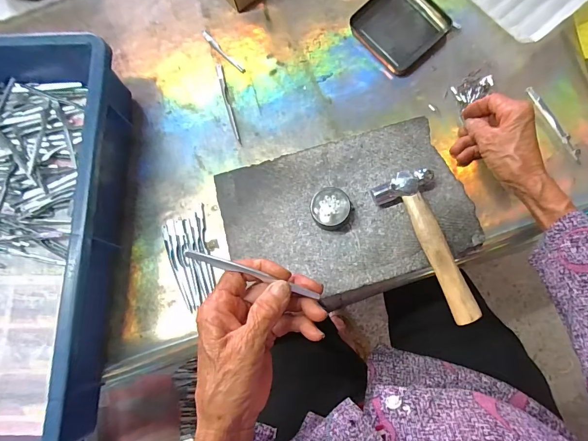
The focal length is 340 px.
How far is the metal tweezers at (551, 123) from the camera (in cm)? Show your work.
Edges: (527, 87), (580, 158)
Physical span across the line of sight ≈ 10.6 cm
Apparent span = √((580 − 527)² + (158 − 87)²) = 89 px
Depth = focal length × physical span ÷ apparent span = 340 × 10.6 ÷ 89 = 40.5 cm
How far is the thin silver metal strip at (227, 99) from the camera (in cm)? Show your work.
Edges: (217, 63), (238, 143)
Physical span across the line of sight ≈ 10.0 cm
Apparent span = √((238 − 217)² + (143 − 63)²) = 83 px
Depth = focal length × physical span ÷ apparent span = 340 × 10.0 ÷ 83 = 41.0 cm
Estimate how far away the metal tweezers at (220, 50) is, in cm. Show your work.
Edges: (202, 31), (243, 73)
Physical span across the line of sight ≈ 7.5 cm
Apparent span = √((243 − 202)² + (73 − 31)²) = 59 px
Depth = focal length × physical span ÷ apparent span = 340 × 7.5 ÷ 59 = 43.2 cm
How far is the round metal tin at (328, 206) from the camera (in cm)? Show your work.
Edges: (331, 187), (331, 230)
Physical span across the line of sight ≈ 4.2 cm
Apparent span = 230 − 187 = 43 px
Depth = focal length × physical span ÷ apparent span = 340 × 4.2 ÷ 43 = 33.2 cm
